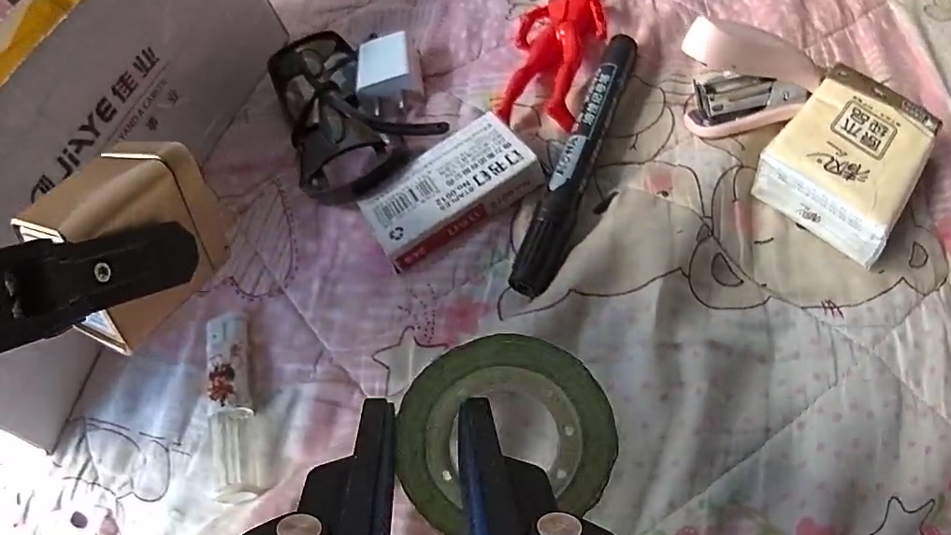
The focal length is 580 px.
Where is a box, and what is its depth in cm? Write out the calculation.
Pixel: (481, 168)
Opposite edges: (375, 236), (522, 142)
Span in the image = √((522 − 375)² + (236 − 142)²) = 174 px
Physical span ≈ 6.9 cm
Depth = focal length × physical span ÷ span in the image = 580 × 6.9 ÷ 174 = 23.0 cm
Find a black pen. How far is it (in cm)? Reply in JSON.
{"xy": [538, 261], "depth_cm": 19.8}
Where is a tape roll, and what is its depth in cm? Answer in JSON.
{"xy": [532, 367], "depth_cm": 13.1}
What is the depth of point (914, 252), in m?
0.152
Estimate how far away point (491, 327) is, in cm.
20.0
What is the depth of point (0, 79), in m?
0.365
